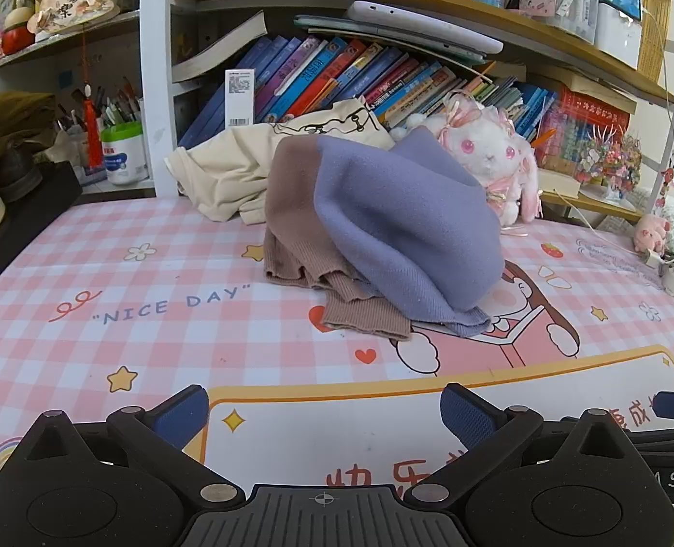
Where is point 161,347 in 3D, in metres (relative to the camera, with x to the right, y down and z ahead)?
(-0.142, 0.058, 0.262)

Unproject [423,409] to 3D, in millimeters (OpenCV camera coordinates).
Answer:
(61, 94, 235)

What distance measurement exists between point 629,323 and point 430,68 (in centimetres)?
46.5

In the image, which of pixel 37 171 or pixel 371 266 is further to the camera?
pixel 37 171

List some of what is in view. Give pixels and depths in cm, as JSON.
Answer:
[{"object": "cream garment", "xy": [238, 170], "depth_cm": 46.1}, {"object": "pink checked desk mat", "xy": [132, 276], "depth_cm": 33.6}]

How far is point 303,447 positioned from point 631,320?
42.0 centimetres

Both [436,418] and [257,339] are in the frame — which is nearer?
[436,418]

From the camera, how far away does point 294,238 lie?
0.33m

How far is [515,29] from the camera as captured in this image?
434 millimetres

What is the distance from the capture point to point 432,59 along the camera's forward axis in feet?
1.59

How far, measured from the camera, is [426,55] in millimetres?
484

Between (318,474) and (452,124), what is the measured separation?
0.44 meters

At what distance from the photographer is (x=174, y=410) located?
0.335 ft

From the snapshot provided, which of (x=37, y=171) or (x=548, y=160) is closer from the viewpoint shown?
(x=37, y=171)

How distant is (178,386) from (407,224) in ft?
0.71

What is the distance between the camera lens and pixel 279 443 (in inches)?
8.10

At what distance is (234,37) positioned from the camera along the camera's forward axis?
0.42 metres

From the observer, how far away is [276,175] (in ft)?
1.08
